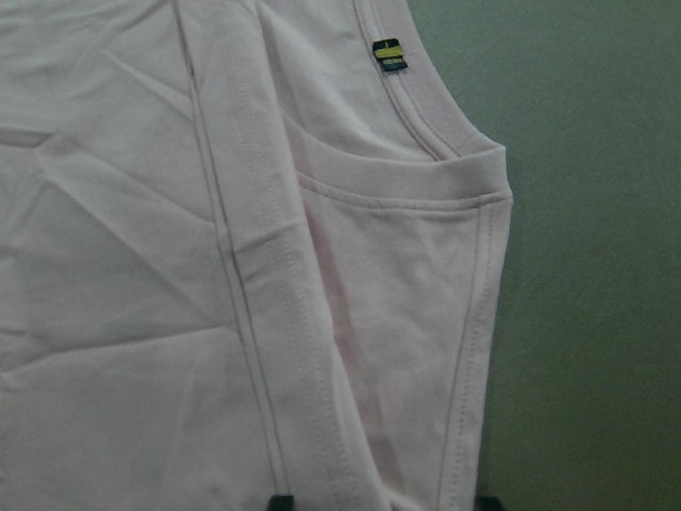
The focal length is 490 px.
Is distance camera to the spot at (405, 215) smaller than 15cm?
A. No
B. Yes
Answer: A
Which has the larger depth value, the spot at (415, 44) or the spot at (598, 391)?
A. the spot at (415, 44)
B. the spot at (598, 391)
Answer: A
Has the spot at (51, 411) got more than 23cm of space between it and the camera?
A. No
B. Yes
Answer: A
Along the viewing direction, how far away is the spot at (445, 383)?
A. 16.9cm
B. 32.5cm
C. 8.8cm
Answer: A
